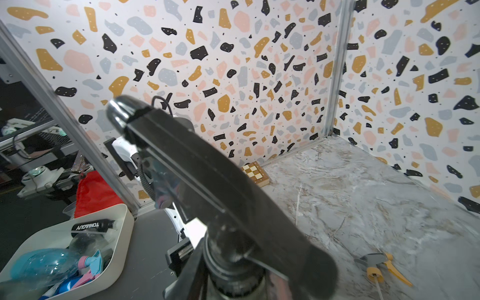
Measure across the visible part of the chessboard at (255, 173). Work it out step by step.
True span ≈ 12.3 cm
Edges: (247, 164), (265, 185)
Span in pixels = √((265 - 247)² + (185 - 164)²) = 28 px
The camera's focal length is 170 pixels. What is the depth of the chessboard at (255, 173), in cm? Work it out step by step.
Distance = focal length · true span / span in pixels = 170 · 12.3 / 28 = 74.7 cm
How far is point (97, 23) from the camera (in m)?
0.445
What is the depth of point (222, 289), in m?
0.066
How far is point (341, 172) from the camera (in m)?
0.687
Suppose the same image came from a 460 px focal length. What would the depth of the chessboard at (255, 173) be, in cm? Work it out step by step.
Distance = focal length · true span / span in pixels = 460 · 12.3 / 28 = 202.1 cm
